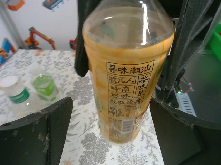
The camera sees the short green plastic bottle at (45, 87) at a depth of 16.7 in.
From the short green plastic bottle at (45, 87) to pixel (119, 29) it is 16.0 in.
In camera coordinates, pixel (56, 127) has a depth of 4.1 in.
Between pixel (202, 32) and pixel (38, 44), the one closer to the camera is pixel (202, 32).
The image puts pixel (184, 140) at a depth of 3.1 in.
Pixel (119, 29) is at a depth of 3.1 in.
